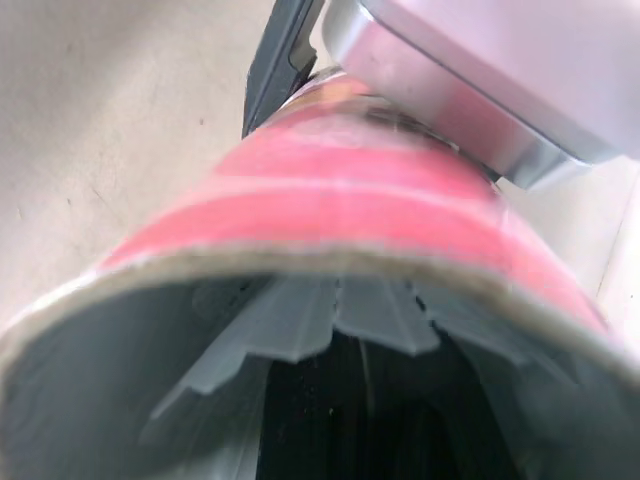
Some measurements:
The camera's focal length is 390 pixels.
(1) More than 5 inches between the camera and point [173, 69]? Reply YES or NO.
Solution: YES
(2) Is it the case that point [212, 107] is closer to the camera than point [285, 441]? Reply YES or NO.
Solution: NO
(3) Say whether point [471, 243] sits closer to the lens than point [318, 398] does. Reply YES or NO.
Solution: YES
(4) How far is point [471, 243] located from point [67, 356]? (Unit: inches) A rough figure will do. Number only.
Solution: 2
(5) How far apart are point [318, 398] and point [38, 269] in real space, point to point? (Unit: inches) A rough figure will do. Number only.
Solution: 5
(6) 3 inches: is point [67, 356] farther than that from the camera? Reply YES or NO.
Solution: NO
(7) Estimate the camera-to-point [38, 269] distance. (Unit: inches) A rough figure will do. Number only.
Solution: 6
